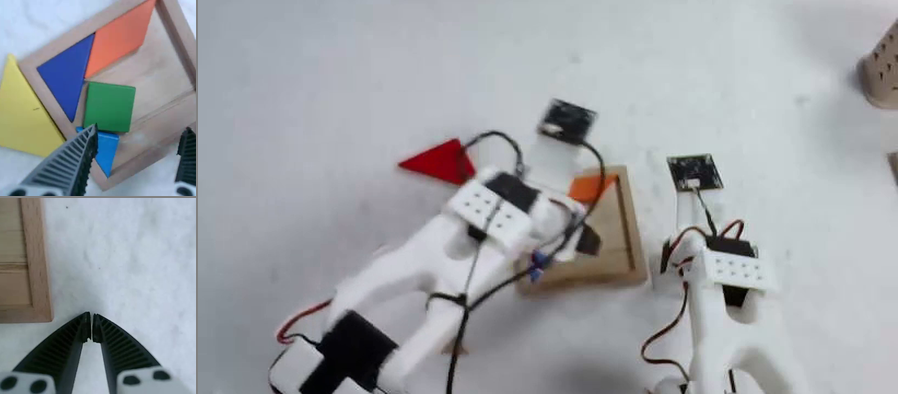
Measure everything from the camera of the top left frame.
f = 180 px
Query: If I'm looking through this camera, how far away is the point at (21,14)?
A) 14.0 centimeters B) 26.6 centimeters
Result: A
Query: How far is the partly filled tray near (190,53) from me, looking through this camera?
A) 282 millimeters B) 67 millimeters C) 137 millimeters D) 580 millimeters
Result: C
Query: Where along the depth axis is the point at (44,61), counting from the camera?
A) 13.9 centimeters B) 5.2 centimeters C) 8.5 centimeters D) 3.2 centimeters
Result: A
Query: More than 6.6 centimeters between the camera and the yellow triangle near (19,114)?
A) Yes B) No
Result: A
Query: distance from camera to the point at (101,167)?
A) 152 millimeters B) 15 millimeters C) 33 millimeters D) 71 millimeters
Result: A
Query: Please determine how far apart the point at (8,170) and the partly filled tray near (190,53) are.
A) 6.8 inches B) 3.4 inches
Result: A
